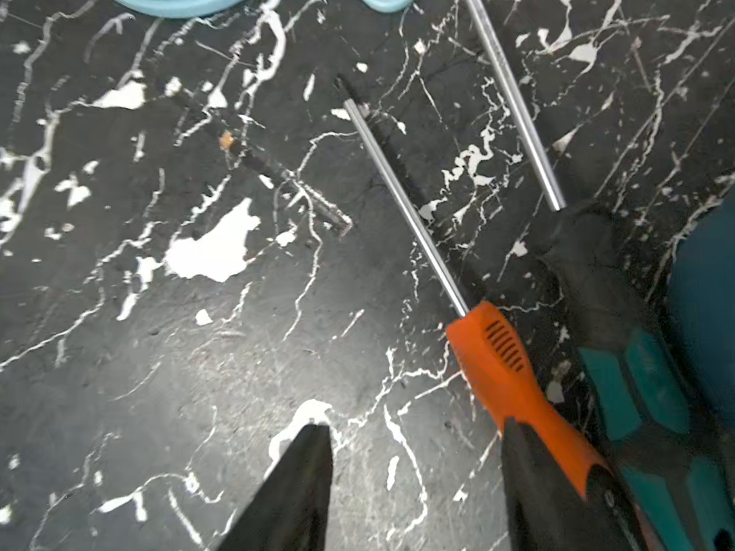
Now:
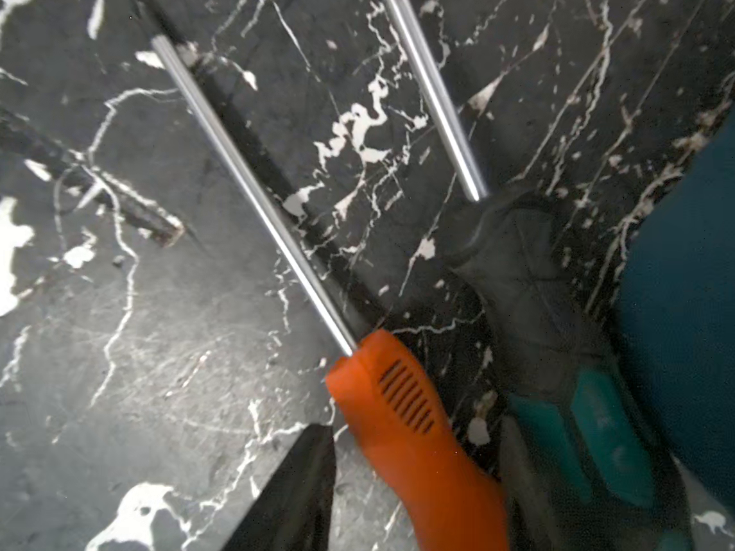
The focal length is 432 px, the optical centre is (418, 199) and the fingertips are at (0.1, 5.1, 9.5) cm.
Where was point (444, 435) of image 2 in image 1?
[530, 378]
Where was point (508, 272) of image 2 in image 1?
[579, 258]
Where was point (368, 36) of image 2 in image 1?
[482, 100]
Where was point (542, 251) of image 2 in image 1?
[605, 246]
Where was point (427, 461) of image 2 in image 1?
[517, 392]
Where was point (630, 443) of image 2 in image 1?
[671, 386]
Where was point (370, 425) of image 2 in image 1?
[476, 366]
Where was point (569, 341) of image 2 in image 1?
[624, 309]
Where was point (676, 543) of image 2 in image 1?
[708, 465]
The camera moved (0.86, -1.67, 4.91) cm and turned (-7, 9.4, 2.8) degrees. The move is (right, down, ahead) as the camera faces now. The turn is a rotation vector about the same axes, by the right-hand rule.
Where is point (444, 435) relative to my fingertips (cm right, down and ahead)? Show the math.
Match in image 1: (530, 378)
Lens distortion: small
Without the rotation = (530, 378) rotated by (7, -9.4, -2.8) degrees = (461, 311)
Disparity in y = 311 − 435 = -124 px
Pixels from centre = 311 − 199 = 112 px
Depth = (focal length × move down − pixels from centre × move ahead) / disparity = (432 × (-1.67) − 112 × 4.91) / (-124) = (-721.44 − 549.92) / (-124) = -1271.36 / (-124) = 10.3 cm
Right of the camera ≈ 0.6 cm
Down from the camera ≈ 5.3 cm
From the fingertips = (right, down, depth) − fingertips = (0.6, 5.3, 10.3) − (0.1, 5.1, 9.5) = (0.5, 0.2, 0.8) cm
Is that point where the fingertips would close? maybe
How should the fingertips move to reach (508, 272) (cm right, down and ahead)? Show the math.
Match in image 1: (579, 258)
Lens distortion: small
Without the rotation = (579, 258) rotated by (7, -9.4, -2.8) degrees = (503, 197)
Disparity in y = 197 − 272 = -75 px
Pixels from centre = 197 − 199 = -2 px
Depth = (focal length × move down − pixels from centre × move ahead) / disparity = (432 × (-1.67) − (-2) × 4.91) / (-75) = (-721.44 − (-9.82)) / (-75) = -711.62 / (-75) = 9.5 cm
Right of the camera = (x − centre x) × depth / focal length = (508 − 418) × 9.5 / 432 = 2.0 cm
Down from the camera = (y − centre y) × depth / focal length = (272 − 199) × 9.5 / 432 = 1.6 cm
From the fingertips = (right, down, depth) − fingertips = (2.0, 1.6, 9.5) − (0.1, 5.1, 9.5) = (1.9, -3.5, 0.0) cm
Is that point where the fingertips would close? no
